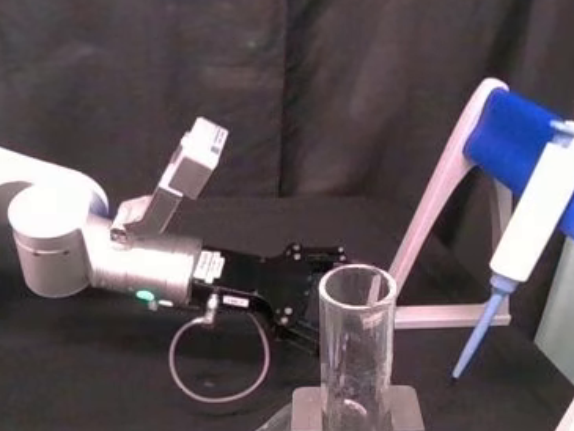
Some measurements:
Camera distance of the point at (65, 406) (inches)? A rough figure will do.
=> Around 21 inches.
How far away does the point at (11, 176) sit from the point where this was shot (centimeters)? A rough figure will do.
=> It's roughly 52 centimeters from the lens.
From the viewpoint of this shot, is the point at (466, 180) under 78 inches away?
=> yes
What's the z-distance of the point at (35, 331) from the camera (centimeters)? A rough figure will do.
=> Roughly 61 centimeters from the viewpoint.
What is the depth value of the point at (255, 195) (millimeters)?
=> Approximately 968 millimeters.
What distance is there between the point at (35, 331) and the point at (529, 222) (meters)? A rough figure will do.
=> Estimated: 0.47 meters.
